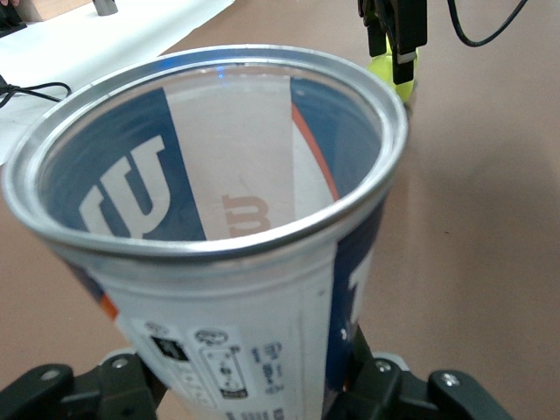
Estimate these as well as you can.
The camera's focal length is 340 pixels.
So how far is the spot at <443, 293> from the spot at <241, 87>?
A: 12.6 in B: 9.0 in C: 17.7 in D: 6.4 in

B

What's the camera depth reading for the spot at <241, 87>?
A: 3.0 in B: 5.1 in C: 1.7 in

B

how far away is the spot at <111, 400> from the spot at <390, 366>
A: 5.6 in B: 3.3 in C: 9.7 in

B

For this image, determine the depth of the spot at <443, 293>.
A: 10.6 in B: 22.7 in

A

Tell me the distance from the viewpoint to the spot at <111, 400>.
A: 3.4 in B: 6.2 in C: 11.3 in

A

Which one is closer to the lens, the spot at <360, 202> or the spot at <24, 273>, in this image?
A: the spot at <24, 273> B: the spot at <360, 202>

B

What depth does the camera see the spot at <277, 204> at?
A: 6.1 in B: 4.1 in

A

